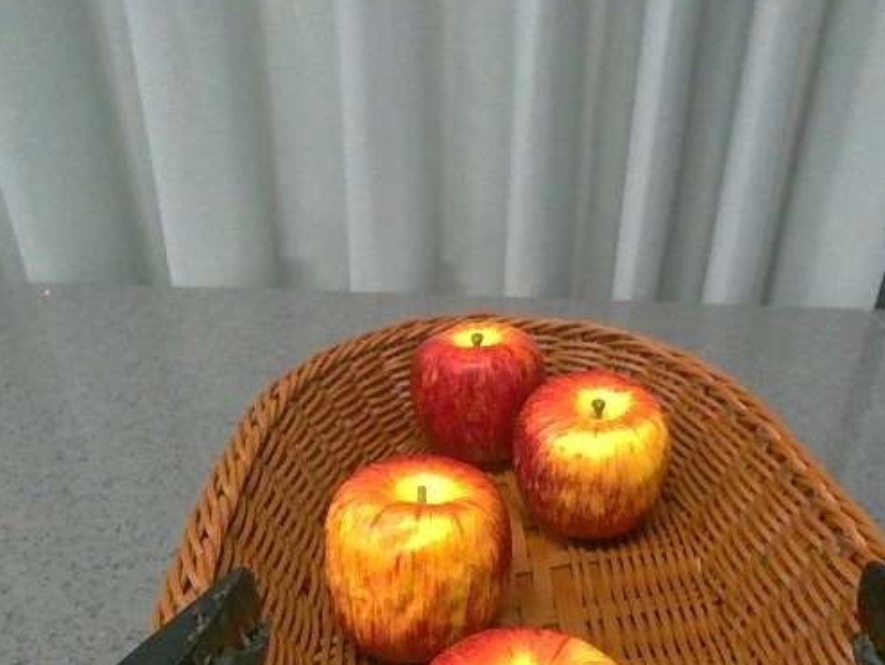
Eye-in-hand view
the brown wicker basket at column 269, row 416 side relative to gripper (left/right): left
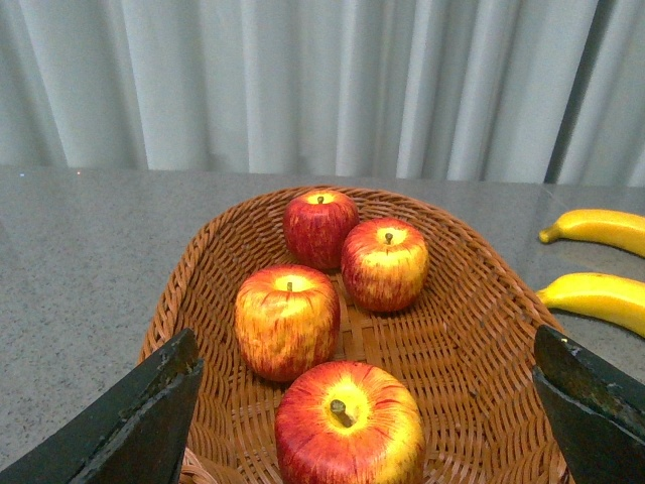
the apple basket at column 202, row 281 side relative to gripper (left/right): left
